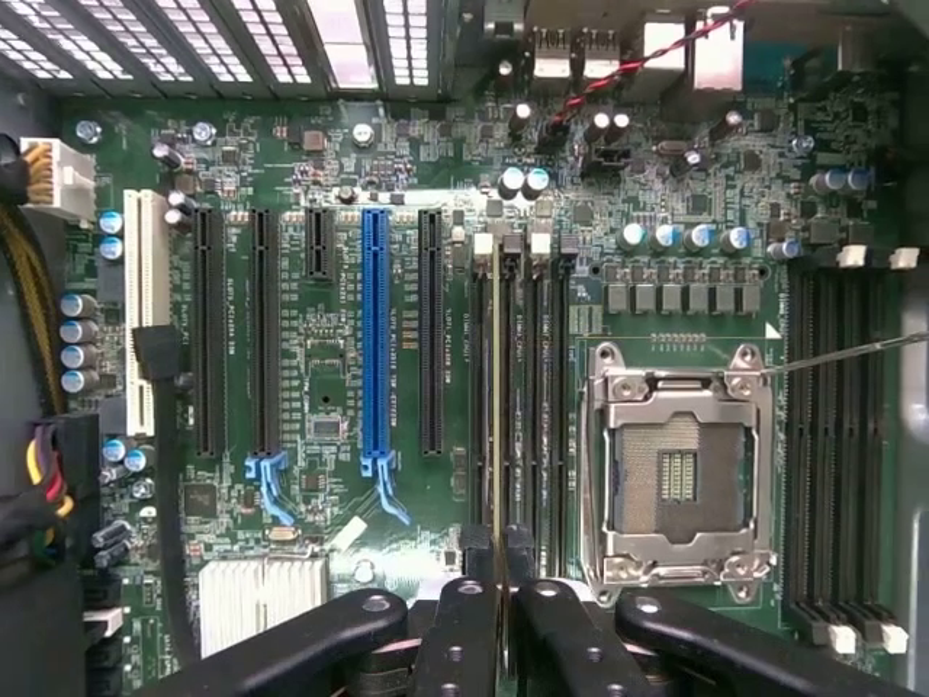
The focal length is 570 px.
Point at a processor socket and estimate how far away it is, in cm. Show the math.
Position in the image: (678, 471)
Edges: (675, 368), (677, 583)
Apparent size = sqrt((677 - 675)**2 + (583 - 368)**2) = 215 px
Physical size ~ 8.3 cm
Depth = focal length * physical size / apparent size = 570 * 8.3 / 215 = 22.0 cm
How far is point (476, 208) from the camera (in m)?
0.22
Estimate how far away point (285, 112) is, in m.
0.21
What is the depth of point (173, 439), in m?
0.20
